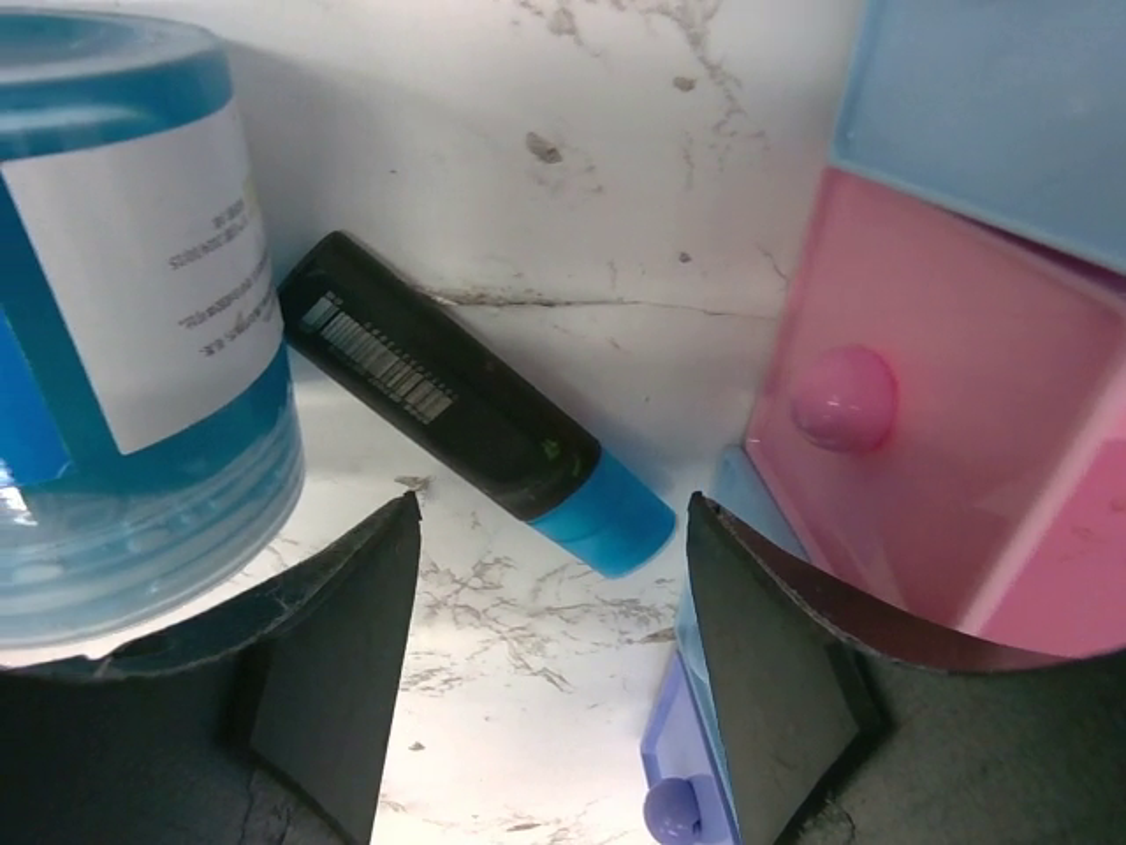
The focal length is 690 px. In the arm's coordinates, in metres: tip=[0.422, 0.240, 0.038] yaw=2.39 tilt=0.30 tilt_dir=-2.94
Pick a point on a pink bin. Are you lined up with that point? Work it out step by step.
Pink bin: at (936, 439)
Going straight down, the gripper lands at: (545, 499)
Error right in the picture: about 0.057 m
Error up in the picture: about 0.039 m
Picture right, in the arm's axes = (cos(yaw), sin(yaw)) = (cos(2.39), sin(2.39)) = (-0.731, 0.683)
Picture up, in the arm's axes = (-sin(yaw), cos(yaw)) = (-0.683, -0.731)
Move = error right * picture right + error up * picture up = 0.057 * (-0.731, 0.683) + 0.039 * (-0.683, -0.731) = (-0.068, 0.010) m
New position = tip + move = (0.422, 0.240) + (-0.068, 0.010) = (0.354, 0.250) m
Distance to move = sqrt((-0.068)^2 + 0.010^2) = 0.069 m
Lined up (within 0.02 m)? 0.069 >= 0.02, so no
